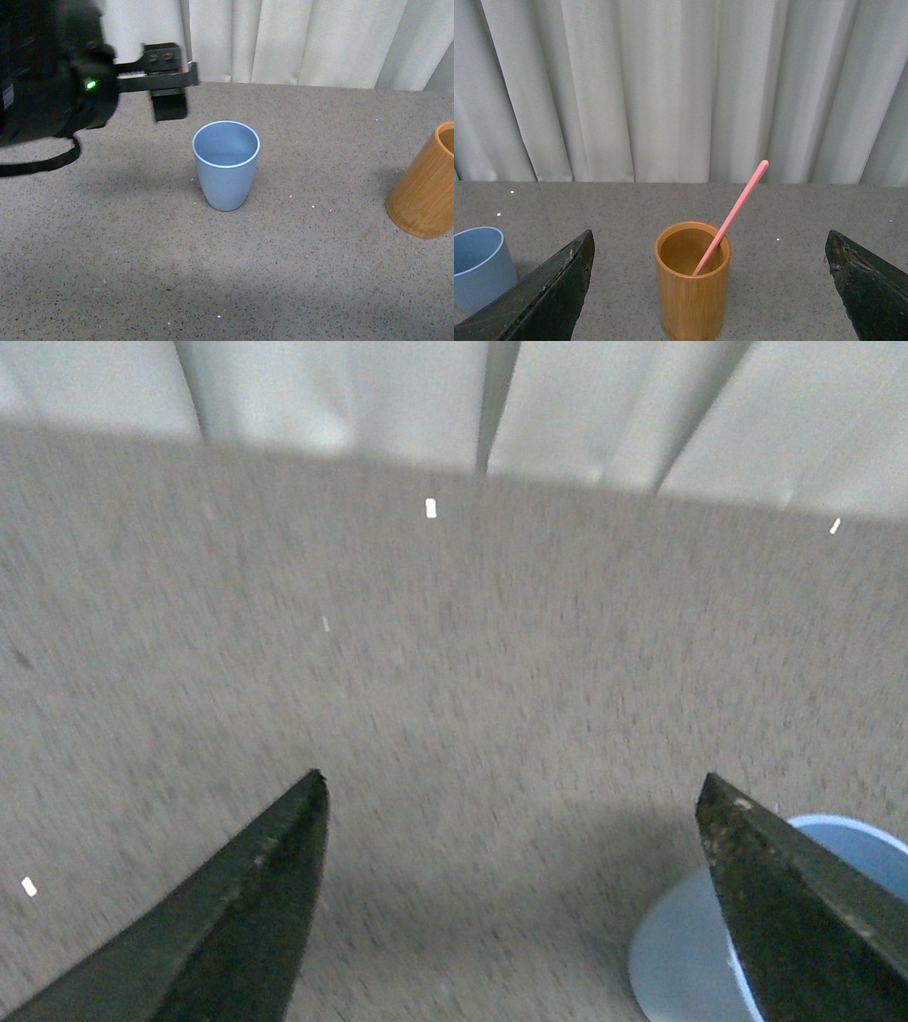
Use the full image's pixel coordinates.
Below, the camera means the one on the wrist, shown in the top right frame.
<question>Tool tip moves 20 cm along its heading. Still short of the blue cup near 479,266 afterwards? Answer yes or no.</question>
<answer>no</answer>
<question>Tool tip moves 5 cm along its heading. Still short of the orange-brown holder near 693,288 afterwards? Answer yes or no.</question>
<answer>yes</answer>
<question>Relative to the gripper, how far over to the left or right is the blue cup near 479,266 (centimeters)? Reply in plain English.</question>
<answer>In the left-right direction, the blue cup near 479,266 is displaced from the claw by 23.4 cm to the left.</answer>
